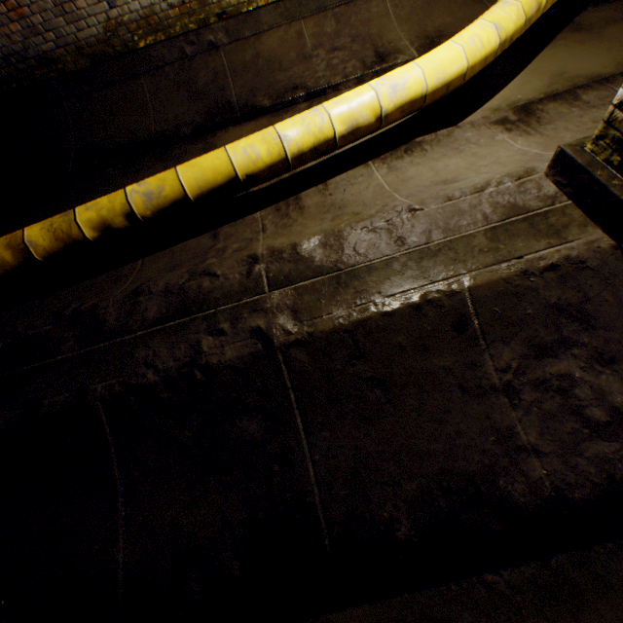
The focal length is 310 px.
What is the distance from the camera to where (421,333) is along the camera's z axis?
6.52 ft

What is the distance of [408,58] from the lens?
164 inches

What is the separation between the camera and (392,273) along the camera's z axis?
6.99 ft

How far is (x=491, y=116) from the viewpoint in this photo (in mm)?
3279

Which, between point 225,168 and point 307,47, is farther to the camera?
point 307,47

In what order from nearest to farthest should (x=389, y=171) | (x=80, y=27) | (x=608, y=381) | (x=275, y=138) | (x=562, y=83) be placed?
(x=608, y=381) → (x=275, y=138) → (x=389, y=171) → (x=562, y=83) → (x=80, y=27)

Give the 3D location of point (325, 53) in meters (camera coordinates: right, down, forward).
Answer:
(0.20, -3.75, 4.52)

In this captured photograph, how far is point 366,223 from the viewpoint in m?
2.40

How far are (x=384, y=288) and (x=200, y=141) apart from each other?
3787 mm

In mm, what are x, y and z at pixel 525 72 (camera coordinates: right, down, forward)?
(2570, -2874, 3746)

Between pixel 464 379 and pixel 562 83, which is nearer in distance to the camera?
pixel 464 379

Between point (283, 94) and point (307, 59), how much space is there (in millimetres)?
773

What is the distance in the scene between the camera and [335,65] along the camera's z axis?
4395 millimetres

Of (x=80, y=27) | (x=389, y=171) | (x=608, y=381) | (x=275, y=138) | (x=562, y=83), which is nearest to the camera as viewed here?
(x=608, y=381)

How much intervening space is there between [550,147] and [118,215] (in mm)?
3820

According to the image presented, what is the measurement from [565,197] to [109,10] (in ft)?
19.4

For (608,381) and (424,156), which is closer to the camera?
(608,381)

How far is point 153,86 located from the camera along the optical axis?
184 inches

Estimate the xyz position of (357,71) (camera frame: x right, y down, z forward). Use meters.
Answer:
(0.63, -3.27, 4.24)

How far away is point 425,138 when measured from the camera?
130 inches

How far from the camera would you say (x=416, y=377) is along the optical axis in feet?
6.46

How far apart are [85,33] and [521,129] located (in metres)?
5.75

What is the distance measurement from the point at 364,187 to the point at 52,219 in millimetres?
2865
